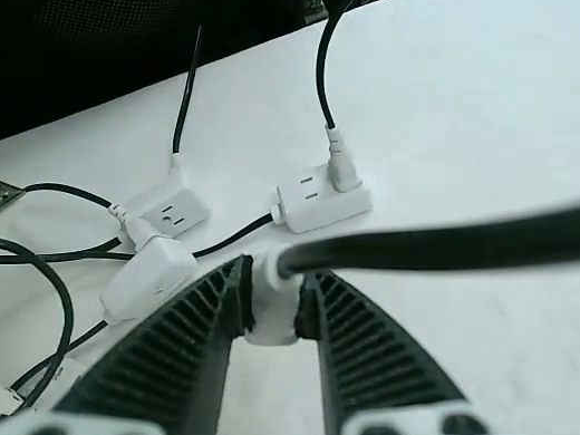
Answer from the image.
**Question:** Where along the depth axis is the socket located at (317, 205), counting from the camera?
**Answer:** 27.3 centimetres.

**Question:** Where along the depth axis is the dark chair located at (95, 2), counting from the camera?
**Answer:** 37.9 centimetres.

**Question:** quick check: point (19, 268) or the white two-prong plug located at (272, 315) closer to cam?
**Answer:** The white two-prong plug located at (272, 315).

